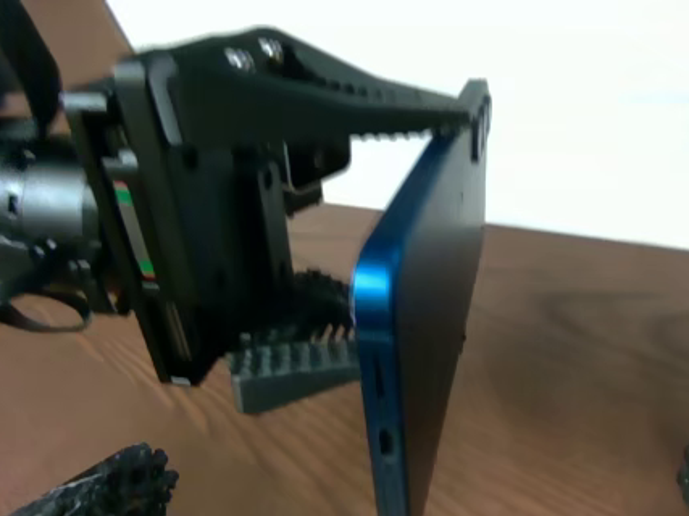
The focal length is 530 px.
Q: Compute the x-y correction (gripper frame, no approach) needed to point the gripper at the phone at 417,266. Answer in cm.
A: 0.2 to the right and 3.3 up
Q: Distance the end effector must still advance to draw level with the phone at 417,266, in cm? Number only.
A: 2.1
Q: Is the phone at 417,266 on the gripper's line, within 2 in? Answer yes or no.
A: yes
